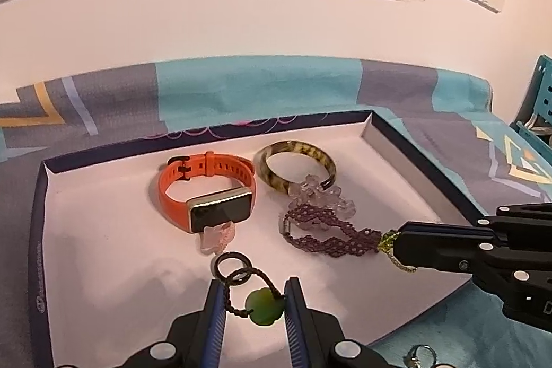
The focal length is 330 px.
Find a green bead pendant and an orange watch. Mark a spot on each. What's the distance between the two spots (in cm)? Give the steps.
Green bead pendant: at (265, 309), depth ≈ 12.2 cm
Orange watch: at (203, 211), depth ≈ 19.3 cm
Offset across the image ≈ 5.0 cm
Depth offset = 19.3 − 12.2 = 7.1 cm
Total distance = √(offset across the image² + depth offset²) = √(5.0² + 7.1²) = 8.7 cm
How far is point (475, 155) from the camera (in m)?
0.331
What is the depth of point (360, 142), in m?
0.307
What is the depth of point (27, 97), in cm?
24.3
